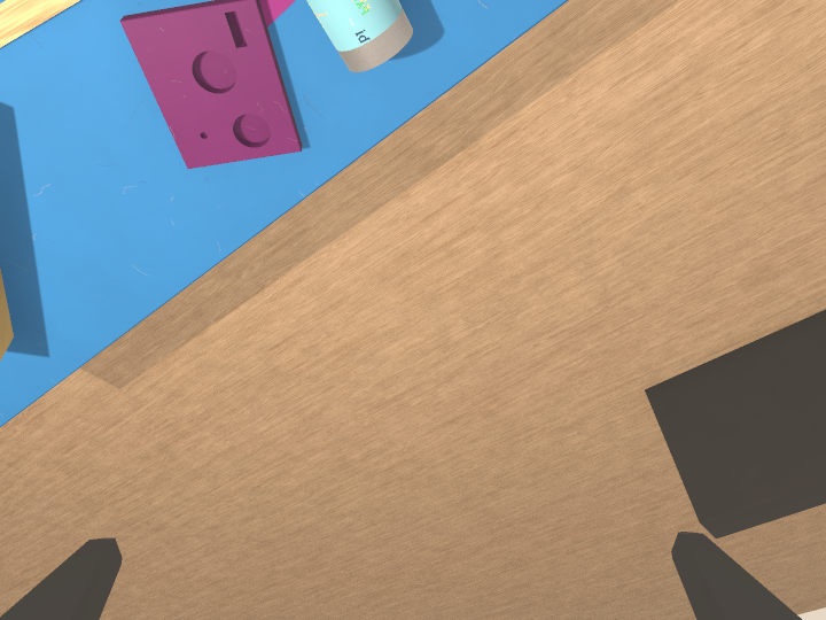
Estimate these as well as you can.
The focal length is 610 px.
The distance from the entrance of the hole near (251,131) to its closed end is 0.3 inches.
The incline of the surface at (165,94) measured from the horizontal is 0°.
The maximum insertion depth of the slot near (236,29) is 0.3 inches.
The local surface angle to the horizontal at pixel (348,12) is 4°.
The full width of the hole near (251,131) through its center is 1.0 inches.
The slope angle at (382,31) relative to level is 25°.
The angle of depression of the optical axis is 45°.
